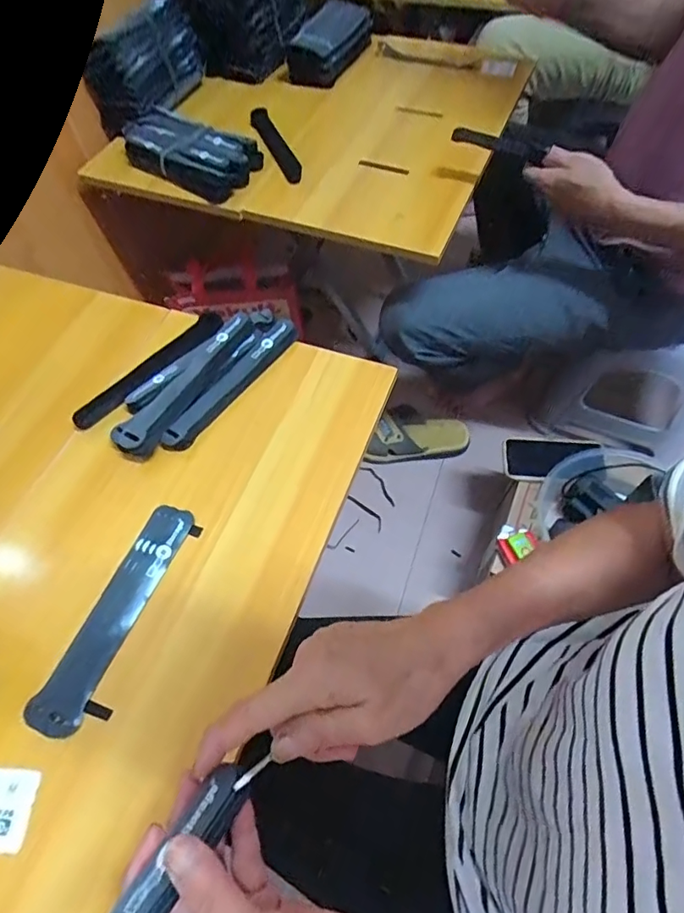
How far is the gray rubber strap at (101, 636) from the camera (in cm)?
43.7
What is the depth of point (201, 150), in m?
0.75
